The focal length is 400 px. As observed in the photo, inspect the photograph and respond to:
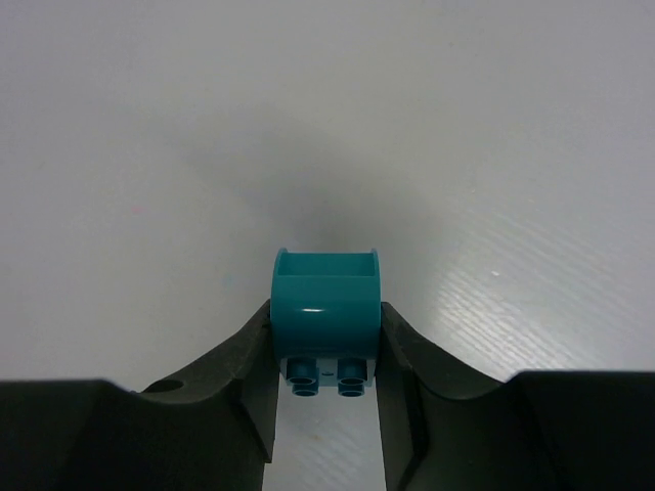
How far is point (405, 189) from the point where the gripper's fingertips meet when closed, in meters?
0.088

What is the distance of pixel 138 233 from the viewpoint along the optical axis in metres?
0.230

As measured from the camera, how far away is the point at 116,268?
232mm

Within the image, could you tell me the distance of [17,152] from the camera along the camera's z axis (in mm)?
247

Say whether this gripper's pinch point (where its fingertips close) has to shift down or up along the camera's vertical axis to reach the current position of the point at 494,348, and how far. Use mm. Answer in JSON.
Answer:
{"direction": "down", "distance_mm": 26}

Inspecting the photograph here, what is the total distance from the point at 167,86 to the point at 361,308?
0.629 ft

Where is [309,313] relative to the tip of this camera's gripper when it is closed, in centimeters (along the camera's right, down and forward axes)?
(-0.5, -0.5, -3.3)

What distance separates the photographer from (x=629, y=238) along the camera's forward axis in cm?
18.8

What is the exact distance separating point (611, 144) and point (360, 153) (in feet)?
0.397

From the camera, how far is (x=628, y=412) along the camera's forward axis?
0.104 ft

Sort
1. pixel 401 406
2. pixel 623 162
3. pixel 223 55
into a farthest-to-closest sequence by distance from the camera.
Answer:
1. pixel 223 55
2. pixel 623 162
3. pixel 401 406

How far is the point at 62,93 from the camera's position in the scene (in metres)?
0.244

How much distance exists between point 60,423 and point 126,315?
0.221 meters

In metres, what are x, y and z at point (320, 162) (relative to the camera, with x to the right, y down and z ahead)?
(-0.006, -0.046, 0.215)

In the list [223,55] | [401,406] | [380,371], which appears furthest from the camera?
[223,55]

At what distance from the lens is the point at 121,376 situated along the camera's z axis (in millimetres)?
228

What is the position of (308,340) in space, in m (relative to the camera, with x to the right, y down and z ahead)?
(-0.007, 0.027, 0.117)

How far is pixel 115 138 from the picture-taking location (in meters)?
0.236

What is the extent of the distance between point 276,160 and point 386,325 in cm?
13.3

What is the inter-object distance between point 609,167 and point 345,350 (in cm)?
16.4

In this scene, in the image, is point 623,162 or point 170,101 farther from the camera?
point 170,101

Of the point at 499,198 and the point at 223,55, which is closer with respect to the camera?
the point at 499,198

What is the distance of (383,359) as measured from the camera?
110 mm

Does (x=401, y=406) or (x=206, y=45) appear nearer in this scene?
(x=401, y=406)

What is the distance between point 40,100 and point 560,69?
0.298m

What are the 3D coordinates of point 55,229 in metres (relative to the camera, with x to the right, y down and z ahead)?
(-0.167, -0.011, 0.240)

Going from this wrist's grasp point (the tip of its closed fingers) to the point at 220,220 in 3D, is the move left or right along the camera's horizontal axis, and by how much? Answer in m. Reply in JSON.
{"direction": "left", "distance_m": 0.060}
